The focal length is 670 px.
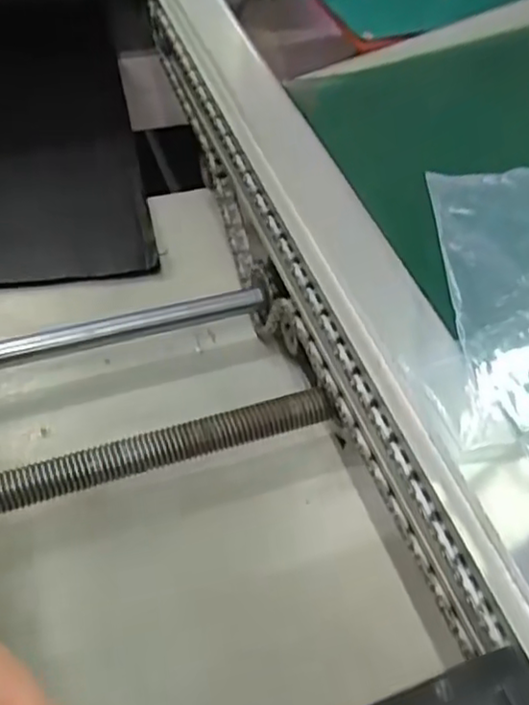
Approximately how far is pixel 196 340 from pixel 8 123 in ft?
1.196

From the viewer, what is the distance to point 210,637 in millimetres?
326

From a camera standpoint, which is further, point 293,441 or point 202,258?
point 202,258

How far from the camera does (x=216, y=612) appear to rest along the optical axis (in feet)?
1.095

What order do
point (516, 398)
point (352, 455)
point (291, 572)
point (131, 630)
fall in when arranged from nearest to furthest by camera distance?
1. point (516, 398)
2. point (131, 630)
3. point (291, 572)
4. point (352, 455)

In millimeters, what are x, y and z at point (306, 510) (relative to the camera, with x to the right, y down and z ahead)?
(24, 90, 379)

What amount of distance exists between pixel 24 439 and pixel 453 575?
0.255 meters

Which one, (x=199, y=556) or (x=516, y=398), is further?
(x=199, y=556)

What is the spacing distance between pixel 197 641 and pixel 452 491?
0.148m

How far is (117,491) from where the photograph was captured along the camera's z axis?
0.374 metres

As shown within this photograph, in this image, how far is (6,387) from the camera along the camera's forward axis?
1.381ft

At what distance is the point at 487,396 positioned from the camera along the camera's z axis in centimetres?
28.2

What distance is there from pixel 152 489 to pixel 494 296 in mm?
211

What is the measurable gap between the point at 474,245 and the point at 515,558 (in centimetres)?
16.4

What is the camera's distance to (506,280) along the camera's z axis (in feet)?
1.086

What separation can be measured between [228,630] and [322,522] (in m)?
0.079

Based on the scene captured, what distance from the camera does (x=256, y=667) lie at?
32.0 centimetres

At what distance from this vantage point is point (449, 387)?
29.0cm

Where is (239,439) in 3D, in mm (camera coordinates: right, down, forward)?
(-14, 48, 370)

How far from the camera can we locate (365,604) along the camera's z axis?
339mm

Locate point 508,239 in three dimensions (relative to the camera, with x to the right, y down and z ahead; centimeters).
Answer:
(12.8, -5.9, 34.8)

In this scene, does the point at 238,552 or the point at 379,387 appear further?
the point at 238,552

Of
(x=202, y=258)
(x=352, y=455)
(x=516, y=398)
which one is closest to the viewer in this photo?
(x=516, y=398)
